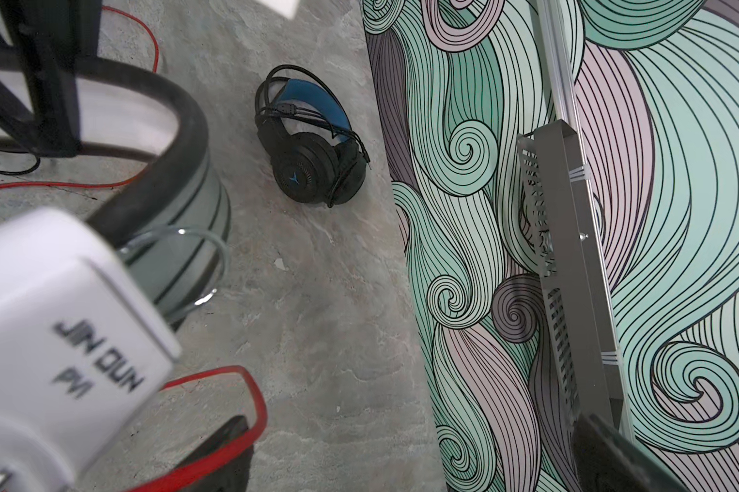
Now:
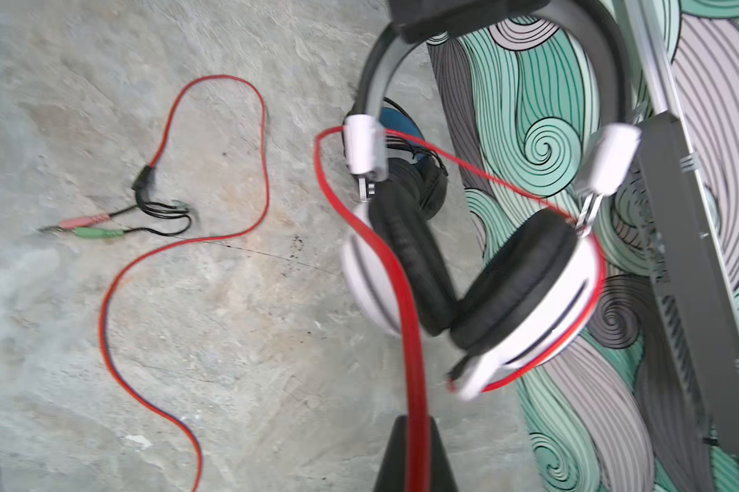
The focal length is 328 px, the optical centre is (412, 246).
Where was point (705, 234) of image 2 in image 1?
[585, 236]
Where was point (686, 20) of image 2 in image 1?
[588, 46]
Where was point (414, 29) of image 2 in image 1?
moved
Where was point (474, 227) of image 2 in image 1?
[398, 220]
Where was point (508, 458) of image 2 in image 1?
[412, 449]
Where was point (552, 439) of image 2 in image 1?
[456, 431]
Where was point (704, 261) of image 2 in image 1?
[582, 258]
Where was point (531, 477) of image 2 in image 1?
[434, 468]
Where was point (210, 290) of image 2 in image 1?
hidden
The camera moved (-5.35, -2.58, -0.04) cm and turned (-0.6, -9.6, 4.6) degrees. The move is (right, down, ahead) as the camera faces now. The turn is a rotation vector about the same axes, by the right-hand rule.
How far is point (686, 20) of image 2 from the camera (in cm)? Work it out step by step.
Same point in image 1: (588, 46)
Lens distortion: small, but non-square pixels can throw off triangulation
Depth: about 47.6 cm
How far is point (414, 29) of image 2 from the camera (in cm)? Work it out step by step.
Same point in image 1: it moved, so can't triangulate
Depth: about 13.3 cm
